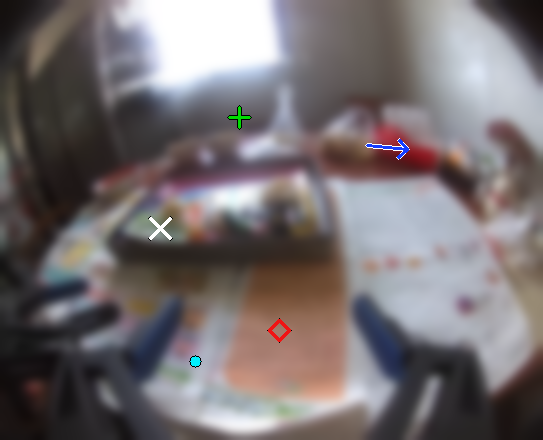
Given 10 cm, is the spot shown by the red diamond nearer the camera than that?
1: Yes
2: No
2
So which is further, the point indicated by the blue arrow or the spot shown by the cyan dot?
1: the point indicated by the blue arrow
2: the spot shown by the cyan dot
1
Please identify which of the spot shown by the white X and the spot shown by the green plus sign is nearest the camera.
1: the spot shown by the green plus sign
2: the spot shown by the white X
2
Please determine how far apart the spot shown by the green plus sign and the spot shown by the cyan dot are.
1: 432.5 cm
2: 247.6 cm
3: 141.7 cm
3
